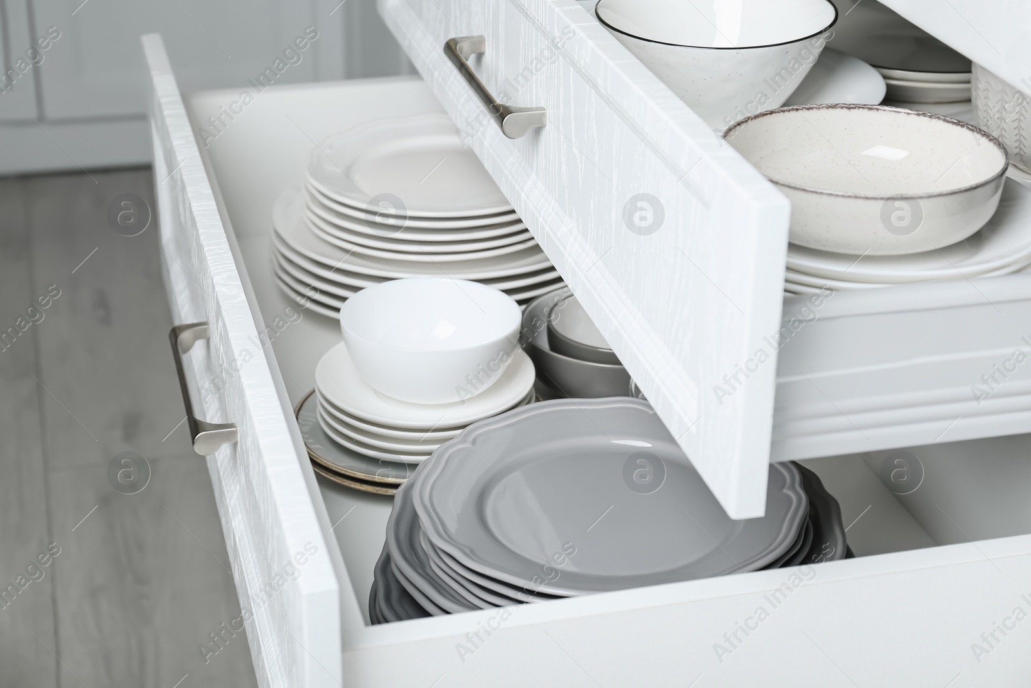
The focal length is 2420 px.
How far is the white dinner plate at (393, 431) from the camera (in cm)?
181.5
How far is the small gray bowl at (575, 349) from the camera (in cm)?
188.7
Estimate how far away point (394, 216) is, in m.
1.991
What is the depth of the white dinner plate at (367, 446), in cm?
180.8
